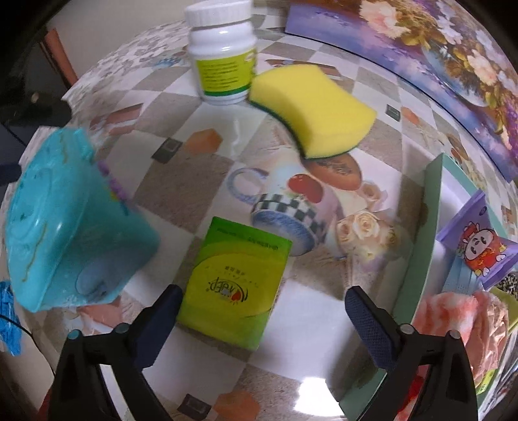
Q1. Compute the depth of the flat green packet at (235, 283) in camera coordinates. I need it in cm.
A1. 9.7 centimetres

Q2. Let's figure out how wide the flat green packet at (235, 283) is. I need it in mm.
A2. 47 millimetres

